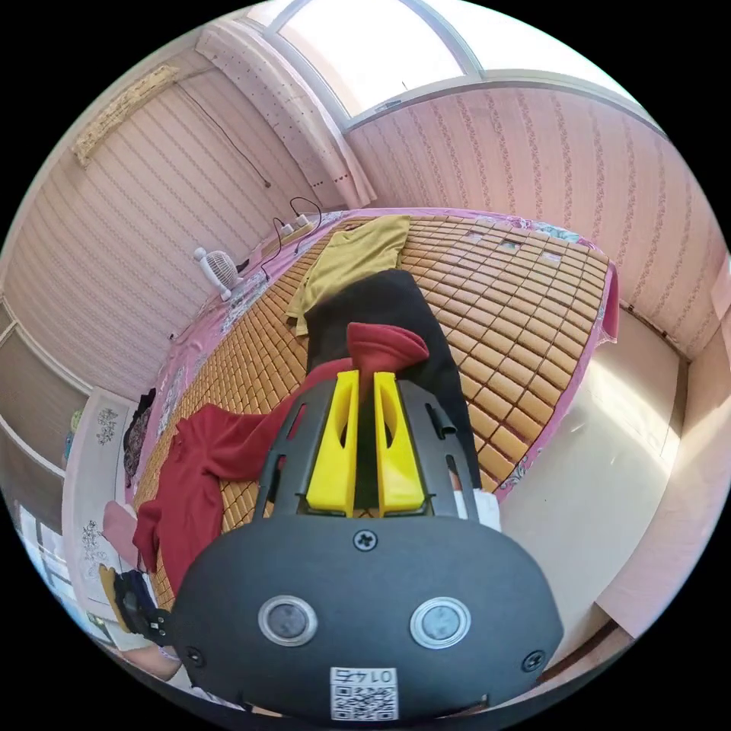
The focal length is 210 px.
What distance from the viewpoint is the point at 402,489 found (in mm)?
61

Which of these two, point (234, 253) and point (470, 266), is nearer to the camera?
point (470, 266)

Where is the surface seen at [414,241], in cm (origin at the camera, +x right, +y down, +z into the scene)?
(9.1, -26.2, 37.1)

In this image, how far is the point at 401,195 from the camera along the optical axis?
2.978ft

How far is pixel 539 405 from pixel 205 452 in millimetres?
521

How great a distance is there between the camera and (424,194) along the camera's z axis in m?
0.815

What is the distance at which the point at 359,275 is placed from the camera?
12.73 inches

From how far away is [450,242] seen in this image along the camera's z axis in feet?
1.045

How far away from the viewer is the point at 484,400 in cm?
18.4

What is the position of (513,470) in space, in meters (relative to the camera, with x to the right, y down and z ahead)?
(0.124, 0.083, 0.146)

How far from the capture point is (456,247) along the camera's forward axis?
30.5 centimetres

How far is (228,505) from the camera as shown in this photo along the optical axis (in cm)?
26.6

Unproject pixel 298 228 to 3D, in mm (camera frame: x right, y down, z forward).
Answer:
(-305, -622, 769)

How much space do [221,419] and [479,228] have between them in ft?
2.064

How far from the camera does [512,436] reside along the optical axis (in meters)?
0.157

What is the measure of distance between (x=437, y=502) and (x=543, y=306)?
10.15 inches

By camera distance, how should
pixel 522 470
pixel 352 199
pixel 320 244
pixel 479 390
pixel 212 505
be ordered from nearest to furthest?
pixel 522 470 < pixel 479 390 < pixel 212 505 < pixel 320 244 < pixel 352 199

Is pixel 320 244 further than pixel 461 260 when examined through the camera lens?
Yes

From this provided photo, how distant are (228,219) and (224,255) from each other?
0.655m

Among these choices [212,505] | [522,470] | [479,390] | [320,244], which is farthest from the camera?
[320,244]

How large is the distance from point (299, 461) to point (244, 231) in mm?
1729

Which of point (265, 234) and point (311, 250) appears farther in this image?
point (265, 234)

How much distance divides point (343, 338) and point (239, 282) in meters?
0.943
